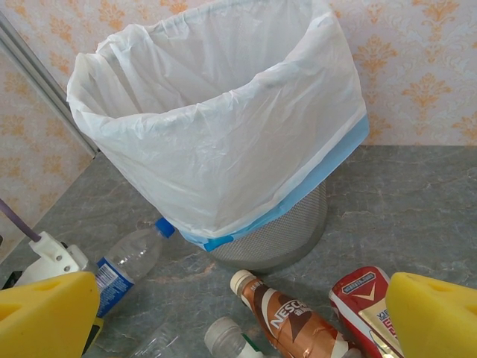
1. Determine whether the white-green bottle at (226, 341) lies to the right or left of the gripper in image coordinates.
left
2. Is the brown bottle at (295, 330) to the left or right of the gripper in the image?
right
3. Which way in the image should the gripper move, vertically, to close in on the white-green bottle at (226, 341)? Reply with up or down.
down
